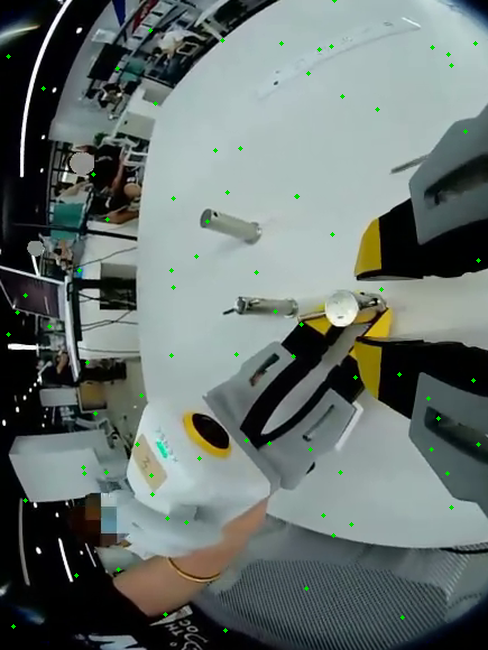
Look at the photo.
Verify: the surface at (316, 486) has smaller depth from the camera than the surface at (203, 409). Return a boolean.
false
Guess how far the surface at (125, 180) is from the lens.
1670 mm
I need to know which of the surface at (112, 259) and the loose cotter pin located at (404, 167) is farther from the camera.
the surface at (112, 259)
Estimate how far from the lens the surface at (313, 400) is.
134 mm
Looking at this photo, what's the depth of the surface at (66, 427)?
3301 mm
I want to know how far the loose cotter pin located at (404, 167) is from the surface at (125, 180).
2277 mm
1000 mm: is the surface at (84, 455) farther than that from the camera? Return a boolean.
true
